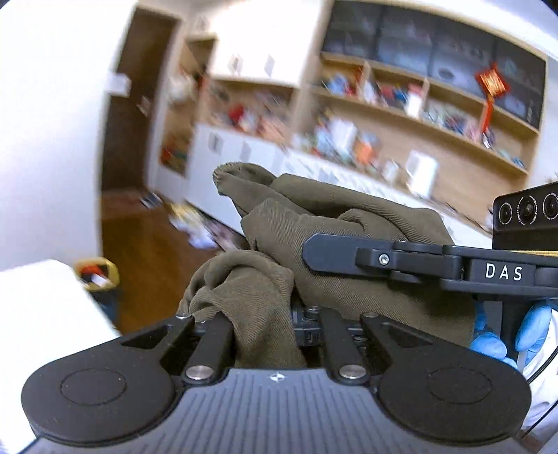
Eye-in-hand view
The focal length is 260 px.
1. depth from camera for the point at [176, 146]
A: 4.00 meters
B: 2.84 meters
B
2. Does the point at [418, 96] lie farther from the camera than the point at [150, 178]?
A: Yes
B: No
B
3. Which has the larger depth value, the point at [451, 82] or the point at [141, 128]?
A: the point at [451, 82]
B: the point at [141, 128]
B
4. how far between the point at [418, 96] and the point at [141, 128]
A: 5.65 meters
B: 2.98 meters
B
5. Which has the lower depth value, the point at [391, 152] or the point at [238, 19]?
A: the point at [391, 152]
B: the point at [238, 19]
A
6. distance the point at [238, 19] and the point at [451, 82]
A: 2.28 meters
B: 1.14 meters
A
